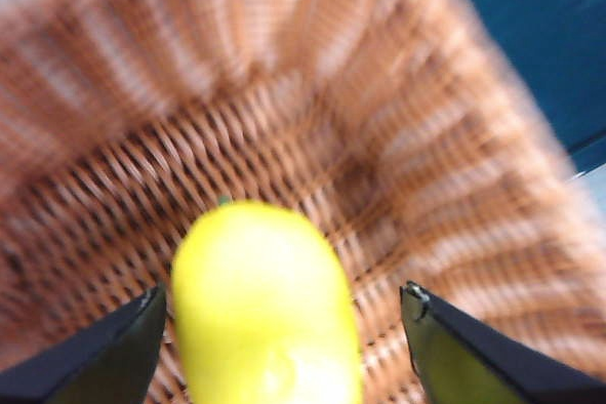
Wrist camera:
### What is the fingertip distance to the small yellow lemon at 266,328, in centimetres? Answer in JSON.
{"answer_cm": 1.3}

